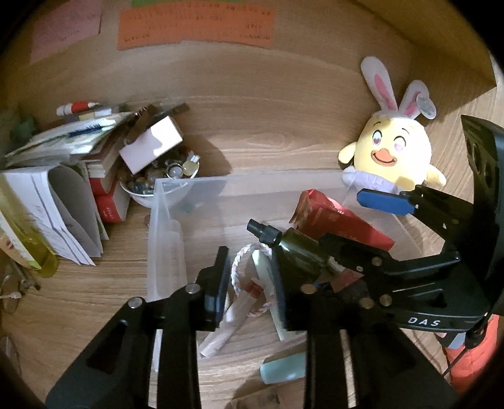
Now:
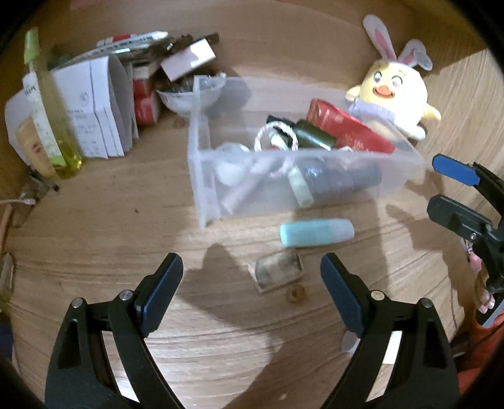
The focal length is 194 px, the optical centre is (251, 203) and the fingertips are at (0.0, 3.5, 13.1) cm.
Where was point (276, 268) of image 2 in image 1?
[255, 405]
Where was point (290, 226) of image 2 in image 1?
[270, 365]
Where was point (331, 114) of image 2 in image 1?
[324, 212]
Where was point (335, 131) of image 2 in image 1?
[328, 231]
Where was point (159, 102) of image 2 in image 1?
[125, 195]
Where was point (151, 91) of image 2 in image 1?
[113, 186]
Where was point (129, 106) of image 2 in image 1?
[91, 210]
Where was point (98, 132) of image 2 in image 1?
[63, 242]
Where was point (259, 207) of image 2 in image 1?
[239, 346]
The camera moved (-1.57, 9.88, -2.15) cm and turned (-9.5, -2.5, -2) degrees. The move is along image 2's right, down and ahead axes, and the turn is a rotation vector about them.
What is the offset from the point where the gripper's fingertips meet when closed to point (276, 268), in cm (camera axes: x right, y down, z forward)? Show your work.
Same point in image 1: (255, 405)
Lens distortion: too large to triangulate
Estimated depth ≈ 13.9 cm
Right of the camera ≈ 1.9 cm
Down from the camera ≈ 4.9 cm
From the fingertips = (right, down, depth) − fingertips = (1.9, 4.9, 13.9) − (0.0, 3.5, 13.1) = (1.9, 1.4, 0.8) cm
Is that point where the fingertips would close? maybe
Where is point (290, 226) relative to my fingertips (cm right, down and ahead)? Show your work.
Same point in image 1: (270, 365)
Lens distortion: too large to triangulate
Estimated depth ≈ 16.0 cm
Right of the camera = (x − centre x) × depth / focal length = (290 − 251) × 16.0 / 194 = 3.2 cm
Down from the camera = (y − centre y) × depth / focal length = (226 − 203) × 16.0 / 194 = 1.9 cm
From the fingertips = (right, down, depth) − fingertips = (3.2, 1.9, 16.0) − (0.0, 3.5, 13.1) = (3.2, -1.6, 2.9) cm
Is that point where the fingertips would close? no
